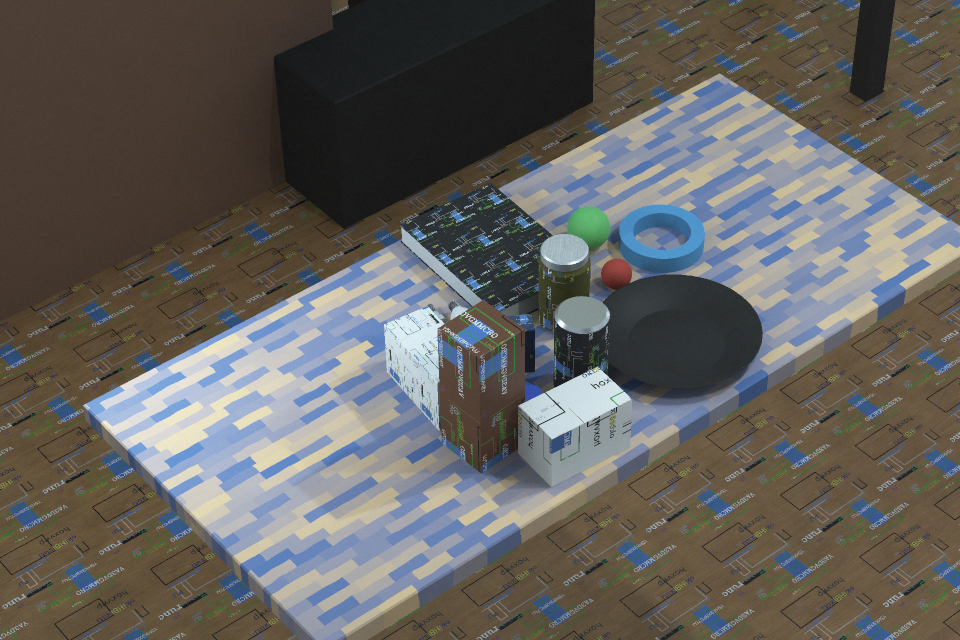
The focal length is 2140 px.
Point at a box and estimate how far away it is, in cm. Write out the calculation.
Pixel: (481, 384)
Edge pixels: (481, 302), (481, 472)
Apparent span = 472 - 302 = 170 px
True span ~ 20.6 cm
Distance = focal length * true span / apparent span = 2140 * 20.6 / 170 = 259.3 cm
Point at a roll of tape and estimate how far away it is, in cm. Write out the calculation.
Pixel: (656, 256)
Edge pixels: (619, 239), (704, 239)
Apparent span = 704 - 619 = 85 px
True span ~ 11.1 cm
Distance = focal length * true span / apparent span = 2140 * 11.1 / 85 = 279.5 cm
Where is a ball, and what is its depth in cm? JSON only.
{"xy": [616, 273], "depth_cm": 273.3}
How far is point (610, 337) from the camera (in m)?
2.672
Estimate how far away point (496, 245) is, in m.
2.785
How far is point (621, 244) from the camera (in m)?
2.804
